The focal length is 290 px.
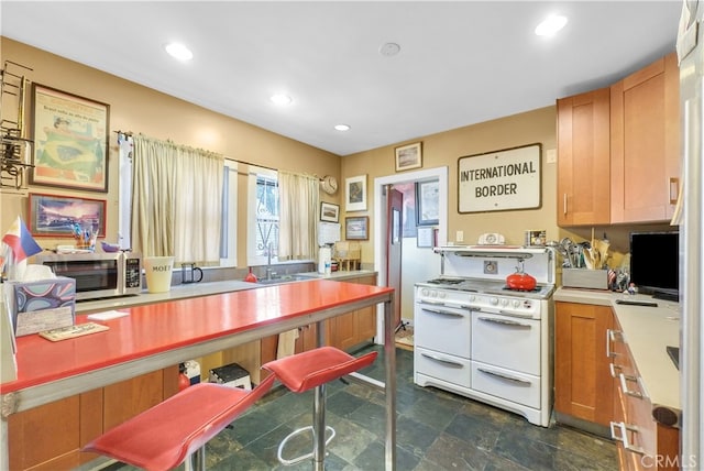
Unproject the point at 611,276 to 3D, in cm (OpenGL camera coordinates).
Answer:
(196, -31, -220)

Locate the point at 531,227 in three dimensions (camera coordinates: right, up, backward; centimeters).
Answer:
(167, 8, -269)

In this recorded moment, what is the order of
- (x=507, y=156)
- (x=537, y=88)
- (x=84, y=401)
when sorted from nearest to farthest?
(x=84, y=401), (x=537, y=88), (x=507, y=156)

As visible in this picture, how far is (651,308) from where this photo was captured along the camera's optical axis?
5.46ft

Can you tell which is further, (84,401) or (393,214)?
(393,214)

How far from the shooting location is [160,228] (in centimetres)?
233

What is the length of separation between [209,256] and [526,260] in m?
2.90

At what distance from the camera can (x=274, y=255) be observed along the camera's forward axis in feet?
10.6

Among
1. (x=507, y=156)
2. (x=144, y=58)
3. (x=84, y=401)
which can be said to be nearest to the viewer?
(x=84, y=401)

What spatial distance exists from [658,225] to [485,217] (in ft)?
4.01

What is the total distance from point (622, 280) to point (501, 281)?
2.80ft

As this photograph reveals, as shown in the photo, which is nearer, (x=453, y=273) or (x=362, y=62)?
(x=362, y=62)

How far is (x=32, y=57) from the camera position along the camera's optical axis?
1813mm

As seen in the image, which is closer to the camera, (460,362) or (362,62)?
(362,62)

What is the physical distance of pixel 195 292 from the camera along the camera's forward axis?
83.4 inches

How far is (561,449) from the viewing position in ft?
5.97

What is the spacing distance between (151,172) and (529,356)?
3168 millimetres

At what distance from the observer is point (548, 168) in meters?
2.61

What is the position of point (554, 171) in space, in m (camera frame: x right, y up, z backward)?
(1.79, 0.57, -2.56)

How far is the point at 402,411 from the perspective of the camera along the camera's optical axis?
87.9 inches

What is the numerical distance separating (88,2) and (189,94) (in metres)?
0.92

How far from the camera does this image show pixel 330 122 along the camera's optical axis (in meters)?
2.98

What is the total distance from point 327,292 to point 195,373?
1518mm
